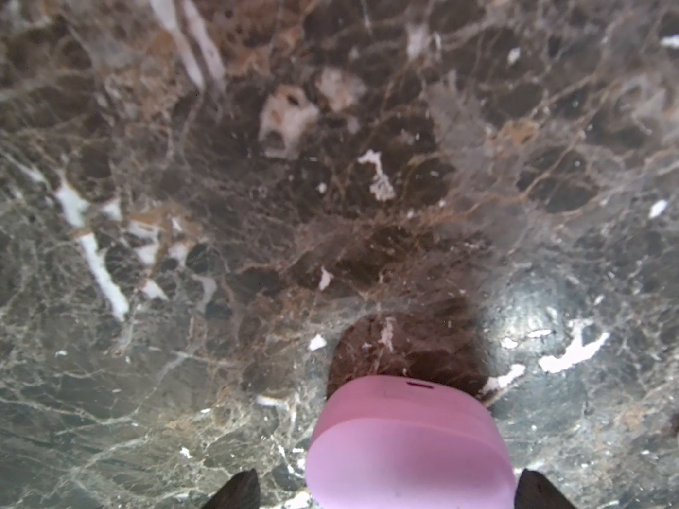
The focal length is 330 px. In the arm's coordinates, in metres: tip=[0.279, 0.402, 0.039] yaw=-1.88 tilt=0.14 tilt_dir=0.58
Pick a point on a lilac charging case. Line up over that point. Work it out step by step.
Lilac charging case: pixel (409, 468)
Going straight down, the gripper lands at: (381, 490)
Offset right in the picture ≈ 0.008 m
Offset up in the picture ≈ 0.013 m
Picture right, in the arm's axes = (cos(yaw), sin(yaw)) = (cos(-1.88), sin(-1.88)) = (-0.304, -0.953)
Picture up, in the arm's axes = (-sin(yaw), cos(yaw)) = (0.953, -0.304)
Move = offset right × picture right + offset up × picture up = 0.008 × (-0.304, -0.953) + 0.013 × (0.953, -0.304) = (0.010, -0.012) m
New position = tip + move = (0.279, 0.402) + (0.010, -0.012) = (0.289, 0.390) m
Distance to move = √(0.010² + (-0.012)²) = 0.016 m
Lined up before moving (within 0.02 m)? 0.016 < 0.02, so yes
